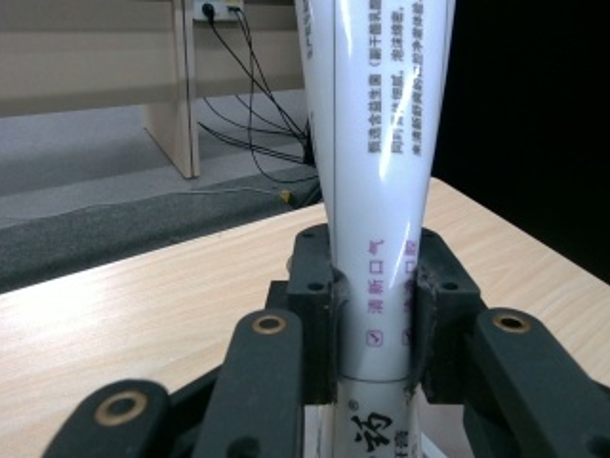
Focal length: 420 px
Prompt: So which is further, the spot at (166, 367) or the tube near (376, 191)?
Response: the spot at (166, 367)

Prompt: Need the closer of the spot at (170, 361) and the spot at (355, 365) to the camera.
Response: the spot at (355, 365)

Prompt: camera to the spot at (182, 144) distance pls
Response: 1.660 m

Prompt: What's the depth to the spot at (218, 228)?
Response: 1.501 m

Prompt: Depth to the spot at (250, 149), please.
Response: 1.998 m

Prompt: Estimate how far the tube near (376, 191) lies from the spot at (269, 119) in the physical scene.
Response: 2.231 m

